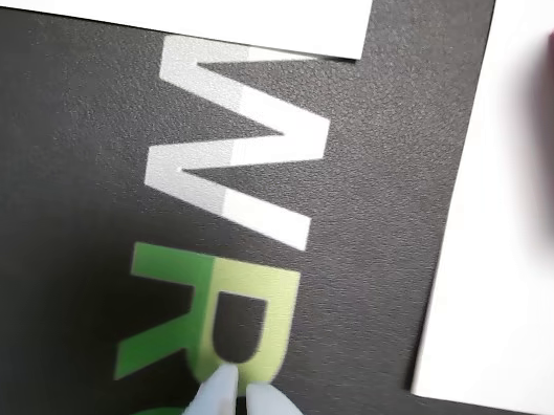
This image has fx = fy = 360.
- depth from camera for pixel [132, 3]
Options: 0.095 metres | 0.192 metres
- 0.095 metres
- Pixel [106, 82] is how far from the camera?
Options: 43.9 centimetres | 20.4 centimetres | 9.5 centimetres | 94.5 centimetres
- 9.5 centimetres
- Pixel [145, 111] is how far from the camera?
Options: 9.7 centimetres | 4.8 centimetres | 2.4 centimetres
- 9.7 centimetres
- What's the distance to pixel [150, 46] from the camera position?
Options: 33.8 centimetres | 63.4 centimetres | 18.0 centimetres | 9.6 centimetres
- 9.6 centimetres
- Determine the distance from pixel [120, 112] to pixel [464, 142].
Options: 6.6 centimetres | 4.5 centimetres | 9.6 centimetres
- 9.6 centimetres
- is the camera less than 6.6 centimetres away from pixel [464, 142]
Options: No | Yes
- No
